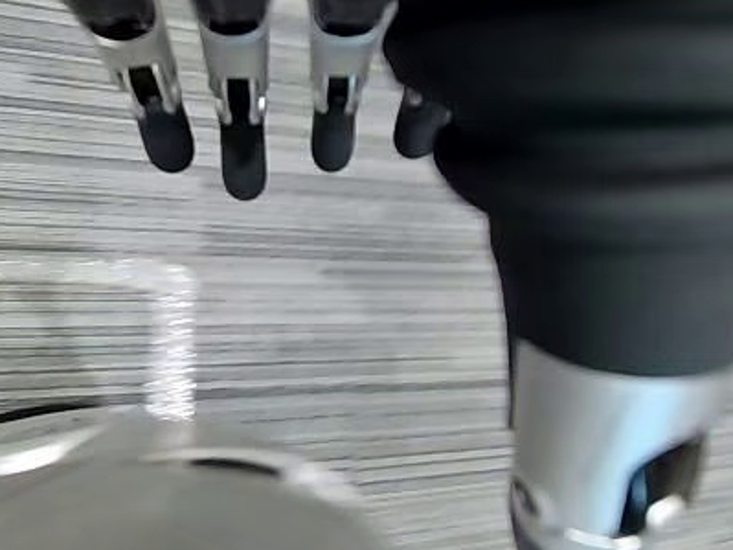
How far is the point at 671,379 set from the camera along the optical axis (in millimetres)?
66

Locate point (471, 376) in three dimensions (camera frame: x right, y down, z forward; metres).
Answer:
(0.129, 0.126, 0.715)

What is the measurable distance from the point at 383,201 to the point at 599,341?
63.3 centimetres

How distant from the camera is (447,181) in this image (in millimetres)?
68

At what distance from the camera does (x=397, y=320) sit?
0.679 metres

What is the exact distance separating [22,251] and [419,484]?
0.501 metres

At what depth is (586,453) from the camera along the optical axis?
0.073 m

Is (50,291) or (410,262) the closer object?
(50,291)

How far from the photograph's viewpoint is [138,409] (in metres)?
0.534

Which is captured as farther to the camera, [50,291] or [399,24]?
[50,291]

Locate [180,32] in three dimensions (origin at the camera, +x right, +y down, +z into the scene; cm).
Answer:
(-20.6, -27.1, 60.4)

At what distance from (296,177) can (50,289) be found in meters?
0.292

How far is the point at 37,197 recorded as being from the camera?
0.519 m

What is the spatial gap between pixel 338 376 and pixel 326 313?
7.3cm

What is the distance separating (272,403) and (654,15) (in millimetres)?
583

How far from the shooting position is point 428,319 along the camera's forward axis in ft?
2.290

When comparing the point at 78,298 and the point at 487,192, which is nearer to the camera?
the point at 487,192

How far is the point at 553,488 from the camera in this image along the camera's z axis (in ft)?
0.255

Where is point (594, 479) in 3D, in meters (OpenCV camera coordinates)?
(0.028, 0.026, 0.074)

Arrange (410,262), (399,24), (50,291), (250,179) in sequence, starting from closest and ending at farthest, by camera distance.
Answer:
(399,24)
(250,179)
(50,291)
(410,262)

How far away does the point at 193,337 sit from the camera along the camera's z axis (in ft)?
1.865

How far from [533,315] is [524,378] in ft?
0.038

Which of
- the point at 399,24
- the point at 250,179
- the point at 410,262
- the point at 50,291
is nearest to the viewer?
the point at 399,24
